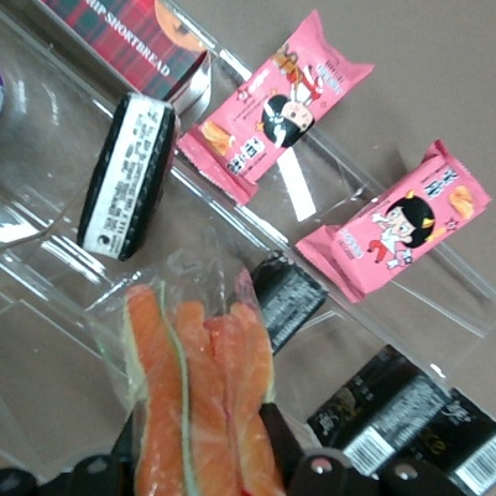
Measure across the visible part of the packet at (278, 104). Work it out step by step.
Physical span: about 11.1 cm
Endpoints: (208, 176), (333, 48)
Span in the image = sqrt((333 - 208)^2 + (176 - 48)^2) = 179 px
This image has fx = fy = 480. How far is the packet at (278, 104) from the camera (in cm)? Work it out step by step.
Depth = focal length * physical span / span in the image = 480 * 11.1 / 179 = 29.8 cm
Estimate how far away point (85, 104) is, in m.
0.328
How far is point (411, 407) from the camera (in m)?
0.242
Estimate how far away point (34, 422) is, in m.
0.370
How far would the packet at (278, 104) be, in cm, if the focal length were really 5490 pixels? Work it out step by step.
Depth = focal length * physical span / span in the image = 5490 * 11.1 / 179 = 340.4 cm
